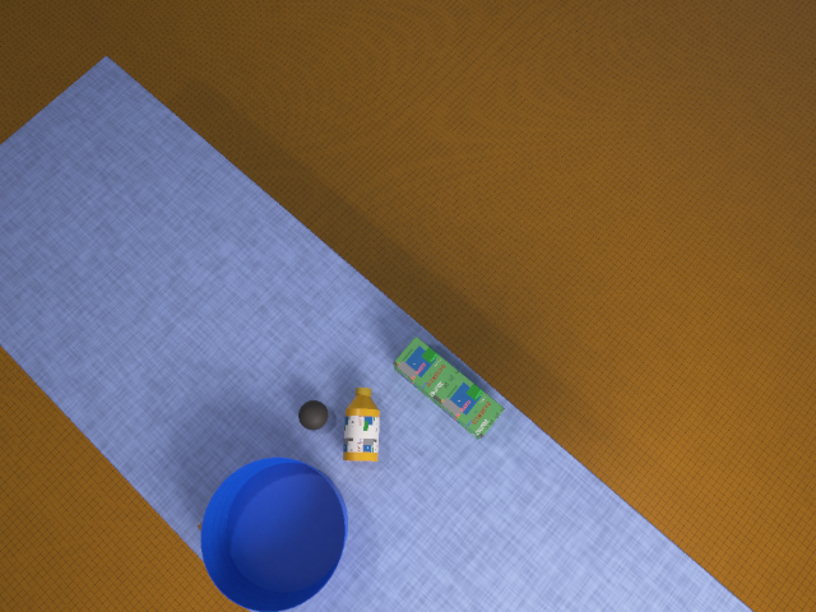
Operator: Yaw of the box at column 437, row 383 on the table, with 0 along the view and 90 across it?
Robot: ~46 degrees
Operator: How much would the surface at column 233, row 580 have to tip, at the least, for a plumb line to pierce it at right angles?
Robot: ~85 degrees
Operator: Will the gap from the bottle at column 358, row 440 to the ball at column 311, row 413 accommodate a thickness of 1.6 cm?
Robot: Yes
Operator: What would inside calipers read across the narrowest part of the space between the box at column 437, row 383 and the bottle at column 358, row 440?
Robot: ~5.7 cm
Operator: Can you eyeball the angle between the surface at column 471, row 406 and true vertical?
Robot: ~90 degrees
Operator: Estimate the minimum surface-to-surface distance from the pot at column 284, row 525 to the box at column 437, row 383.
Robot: ~22.2 cm
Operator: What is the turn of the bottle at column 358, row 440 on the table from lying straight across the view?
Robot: ~89 degrees
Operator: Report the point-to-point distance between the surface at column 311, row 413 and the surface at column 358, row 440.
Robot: ~9.9 cm
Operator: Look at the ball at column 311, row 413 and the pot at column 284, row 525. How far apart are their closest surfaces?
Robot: ~5.9 cm
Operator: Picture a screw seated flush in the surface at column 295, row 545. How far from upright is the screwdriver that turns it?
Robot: ~0 degrees
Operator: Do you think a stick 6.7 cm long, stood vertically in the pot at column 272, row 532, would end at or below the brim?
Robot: Yes
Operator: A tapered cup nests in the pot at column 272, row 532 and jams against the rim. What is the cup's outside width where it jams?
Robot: ~23.4 cm
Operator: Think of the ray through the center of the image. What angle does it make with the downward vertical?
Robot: ~15 degrees
